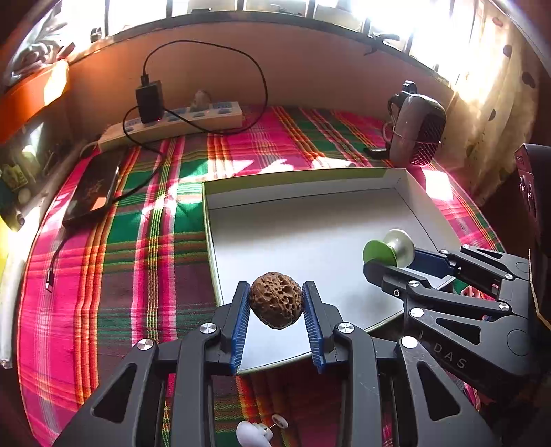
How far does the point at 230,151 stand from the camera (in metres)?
0.262

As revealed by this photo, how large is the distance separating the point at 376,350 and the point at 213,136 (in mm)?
320

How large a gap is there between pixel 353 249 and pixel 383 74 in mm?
481

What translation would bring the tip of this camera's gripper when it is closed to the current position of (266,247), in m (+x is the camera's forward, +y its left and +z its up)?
(0.044, 0.007, 0.024)

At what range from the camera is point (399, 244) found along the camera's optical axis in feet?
0.477

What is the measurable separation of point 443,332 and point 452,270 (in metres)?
0.079

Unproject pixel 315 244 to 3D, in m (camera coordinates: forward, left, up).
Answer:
(0.182, -0.035, -0.009)

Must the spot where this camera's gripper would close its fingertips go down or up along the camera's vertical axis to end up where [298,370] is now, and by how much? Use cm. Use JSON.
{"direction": "down", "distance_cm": 5.6}

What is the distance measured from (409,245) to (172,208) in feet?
0.703

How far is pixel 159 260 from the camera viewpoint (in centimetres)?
15.6

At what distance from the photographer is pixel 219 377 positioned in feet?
0.367

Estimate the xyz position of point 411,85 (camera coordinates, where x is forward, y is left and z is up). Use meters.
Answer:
(0.231, -0.224, 0.246)

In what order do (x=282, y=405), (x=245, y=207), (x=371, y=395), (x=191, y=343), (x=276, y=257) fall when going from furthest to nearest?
(x=245, y=207), (x=276, y=257), (x=282, y=405), (x=191, y=343), (x=371, y=395)

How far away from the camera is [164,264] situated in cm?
15.5

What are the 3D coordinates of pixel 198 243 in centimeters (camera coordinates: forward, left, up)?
(17.1, 6.5, -0.8)

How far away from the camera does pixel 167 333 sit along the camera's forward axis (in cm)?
12.4

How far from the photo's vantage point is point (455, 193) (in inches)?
11.61

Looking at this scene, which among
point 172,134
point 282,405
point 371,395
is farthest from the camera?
point 172,134

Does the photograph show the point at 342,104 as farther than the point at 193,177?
Yes

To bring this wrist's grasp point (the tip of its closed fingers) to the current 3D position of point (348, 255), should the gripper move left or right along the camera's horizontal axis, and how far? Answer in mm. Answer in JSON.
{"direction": "right", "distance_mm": 65}

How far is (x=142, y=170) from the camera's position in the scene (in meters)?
0.229

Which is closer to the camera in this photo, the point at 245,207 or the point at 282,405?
the point at 282,405

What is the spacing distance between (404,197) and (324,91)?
0.324 m

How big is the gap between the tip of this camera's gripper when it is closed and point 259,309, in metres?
0.030

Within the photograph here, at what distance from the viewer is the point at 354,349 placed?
65 mm

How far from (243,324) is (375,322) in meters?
0.111

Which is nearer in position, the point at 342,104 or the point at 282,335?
the point at 282,335
